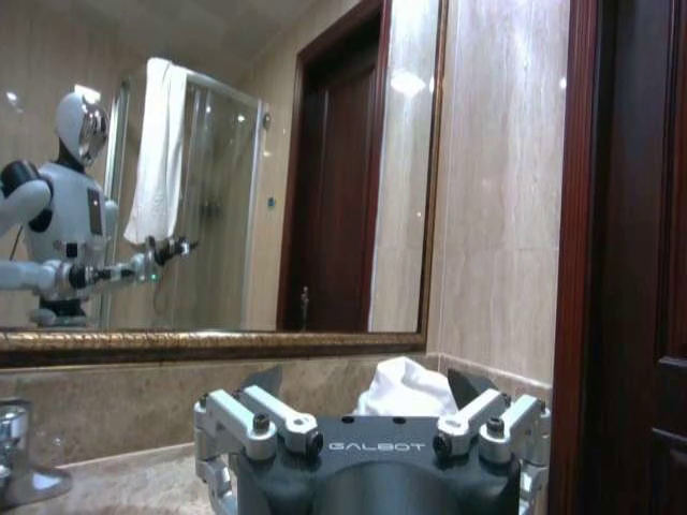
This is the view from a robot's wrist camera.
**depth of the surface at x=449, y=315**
112.8 cm

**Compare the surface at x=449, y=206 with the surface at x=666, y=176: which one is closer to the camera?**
The surface at x=666, y=176

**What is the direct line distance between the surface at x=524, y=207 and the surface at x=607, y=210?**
19.6 cm

